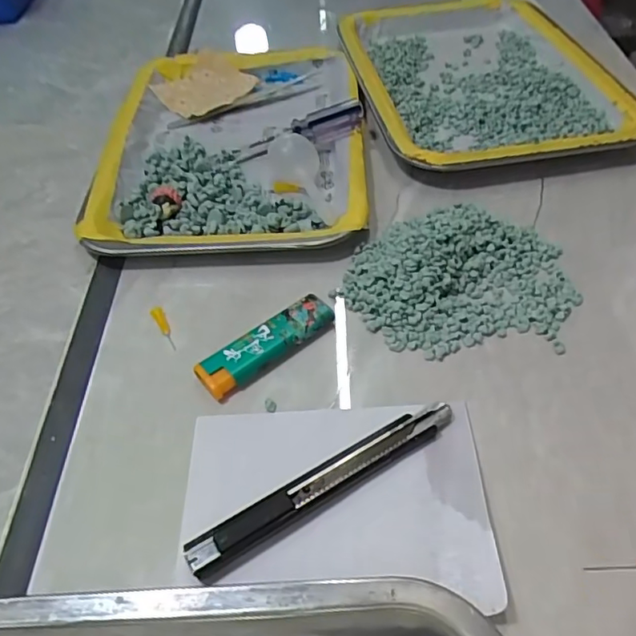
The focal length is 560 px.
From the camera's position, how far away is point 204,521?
243 millimetres

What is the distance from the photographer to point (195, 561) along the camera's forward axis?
23.1cm

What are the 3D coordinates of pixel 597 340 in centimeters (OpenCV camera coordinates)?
(15.0, 1.2, 30.3)

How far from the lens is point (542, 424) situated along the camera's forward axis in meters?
0.27

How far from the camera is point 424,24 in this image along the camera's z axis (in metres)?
0.59

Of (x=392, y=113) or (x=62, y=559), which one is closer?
(x=62, y=559)

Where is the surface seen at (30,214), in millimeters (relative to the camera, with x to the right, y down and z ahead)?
(-209, -76, 410)

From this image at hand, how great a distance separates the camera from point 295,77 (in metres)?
0.52

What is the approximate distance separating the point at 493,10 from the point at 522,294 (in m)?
0.42

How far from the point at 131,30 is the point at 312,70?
269 mm

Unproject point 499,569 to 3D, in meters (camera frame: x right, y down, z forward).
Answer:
(0.071, 0.099, 0.221)

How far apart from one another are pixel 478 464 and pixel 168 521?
14.2cm

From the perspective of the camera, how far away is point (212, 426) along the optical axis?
28.2 cm

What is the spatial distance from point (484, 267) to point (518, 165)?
10.3 centimetres

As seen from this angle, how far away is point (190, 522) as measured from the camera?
0.799ft

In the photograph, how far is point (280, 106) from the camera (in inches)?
19.49

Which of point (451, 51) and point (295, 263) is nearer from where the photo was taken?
point (295, 263)

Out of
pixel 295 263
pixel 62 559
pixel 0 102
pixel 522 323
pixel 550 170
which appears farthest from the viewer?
pixel 0 102

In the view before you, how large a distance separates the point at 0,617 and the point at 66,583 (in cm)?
2.7

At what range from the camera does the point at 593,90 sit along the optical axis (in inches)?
18.04

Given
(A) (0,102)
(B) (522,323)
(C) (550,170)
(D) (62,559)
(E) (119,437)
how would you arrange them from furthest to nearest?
(A) (0,102), (C) (550,170), (B) (522,323), (E) (119,437), (D) (62,559)

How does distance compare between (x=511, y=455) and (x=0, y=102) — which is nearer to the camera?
(x=511, y=455)

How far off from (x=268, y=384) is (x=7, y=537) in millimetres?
136
